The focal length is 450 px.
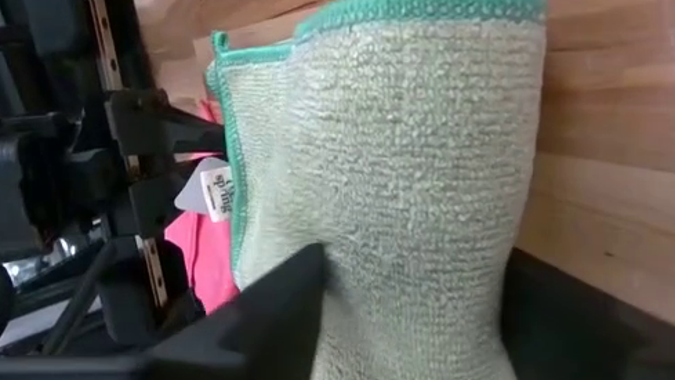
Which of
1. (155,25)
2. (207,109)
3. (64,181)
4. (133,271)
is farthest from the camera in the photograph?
(155,25)

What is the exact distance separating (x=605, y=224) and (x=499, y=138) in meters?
0.036

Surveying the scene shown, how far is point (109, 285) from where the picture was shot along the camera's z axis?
0.237 meters

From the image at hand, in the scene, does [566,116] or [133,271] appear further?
[133,271]

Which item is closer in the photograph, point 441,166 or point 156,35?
point 441,166

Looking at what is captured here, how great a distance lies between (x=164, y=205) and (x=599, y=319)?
21.4cm

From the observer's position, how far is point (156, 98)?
9.44 inches

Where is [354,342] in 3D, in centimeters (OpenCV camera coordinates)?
(0.4, 3.4, 10.2)

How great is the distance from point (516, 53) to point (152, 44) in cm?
46.3

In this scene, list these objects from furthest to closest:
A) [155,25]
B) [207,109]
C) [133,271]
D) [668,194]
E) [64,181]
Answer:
1. [155,25]
2. [207,109]
3. [133,271]
4. [64,181]
5. [668,194]

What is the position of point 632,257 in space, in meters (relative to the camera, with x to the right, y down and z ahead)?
(0.063, 0.014, 0.090)

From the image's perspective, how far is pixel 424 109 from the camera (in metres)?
0.079

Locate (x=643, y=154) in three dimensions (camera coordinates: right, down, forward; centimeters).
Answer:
(6.0, -0.7, 8.2)

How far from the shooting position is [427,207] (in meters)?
0.083

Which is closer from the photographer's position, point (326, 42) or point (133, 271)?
point (326, 42)

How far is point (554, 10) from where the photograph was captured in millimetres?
89

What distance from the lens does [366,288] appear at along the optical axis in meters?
0.095

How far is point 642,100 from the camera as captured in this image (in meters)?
0.079

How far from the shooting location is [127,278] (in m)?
0.236

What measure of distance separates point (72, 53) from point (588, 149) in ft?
0.724

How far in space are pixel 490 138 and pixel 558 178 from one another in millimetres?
32

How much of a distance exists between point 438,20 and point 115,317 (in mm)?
233

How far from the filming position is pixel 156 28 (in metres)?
0.422
